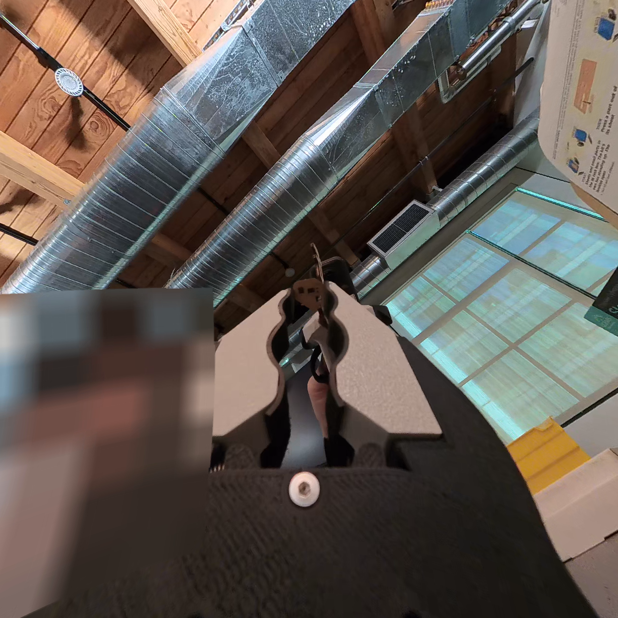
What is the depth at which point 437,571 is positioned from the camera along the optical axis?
41mm

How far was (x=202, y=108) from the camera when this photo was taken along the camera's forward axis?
152.2 cm

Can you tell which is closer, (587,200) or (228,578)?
(228,578)

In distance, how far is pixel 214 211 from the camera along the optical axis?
2.54m

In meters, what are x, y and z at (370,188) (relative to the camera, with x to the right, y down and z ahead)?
(0.744, -1.444, 3.115)

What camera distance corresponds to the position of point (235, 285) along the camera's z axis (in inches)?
91.20

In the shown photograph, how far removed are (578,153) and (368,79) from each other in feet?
6.76

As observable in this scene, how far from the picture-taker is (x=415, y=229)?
267.6 centimetres

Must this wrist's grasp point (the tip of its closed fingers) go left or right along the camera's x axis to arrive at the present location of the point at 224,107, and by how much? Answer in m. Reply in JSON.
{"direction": "left", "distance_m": 0.507}

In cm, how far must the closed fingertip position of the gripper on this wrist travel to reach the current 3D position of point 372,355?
7.6

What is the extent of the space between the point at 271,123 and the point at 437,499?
2776 millimetres

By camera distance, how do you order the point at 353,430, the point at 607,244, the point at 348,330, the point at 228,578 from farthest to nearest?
the point at 607,244, the point at 348,330, the point at 353,430, the point at 228,578

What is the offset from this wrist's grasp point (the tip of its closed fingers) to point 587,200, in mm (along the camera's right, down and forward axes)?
(437, -156, 252)

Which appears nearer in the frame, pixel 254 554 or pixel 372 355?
pixel 254 554

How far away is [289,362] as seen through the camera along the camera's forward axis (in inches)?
136.65

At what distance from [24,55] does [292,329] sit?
9.302ft

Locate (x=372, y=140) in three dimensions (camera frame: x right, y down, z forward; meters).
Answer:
(0.488, -1.292, 1.989)

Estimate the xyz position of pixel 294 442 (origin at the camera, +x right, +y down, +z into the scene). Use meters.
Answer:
(-0.100, 0.898, 1.741)

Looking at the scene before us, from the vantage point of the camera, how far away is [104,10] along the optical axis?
154.7 cm

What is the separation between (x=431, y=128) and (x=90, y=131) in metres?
3.23

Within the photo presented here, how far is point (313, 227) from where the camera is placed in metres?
3.12

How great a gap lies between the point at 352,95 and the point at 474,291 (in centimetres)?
238.5

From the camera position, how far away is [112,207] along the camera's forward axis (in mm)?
1660

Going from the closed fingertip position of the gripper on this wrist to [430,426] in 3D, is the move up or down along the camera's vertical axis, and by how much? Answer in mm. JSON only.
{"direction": "down", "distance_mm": 43}

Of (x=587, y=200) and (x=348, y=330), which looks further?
(x=587, y=200)

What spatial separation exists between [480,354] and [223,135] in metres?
3.02

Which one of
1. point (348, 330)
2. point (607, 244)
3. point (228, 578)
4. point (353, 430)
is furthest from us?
point (607, 244)
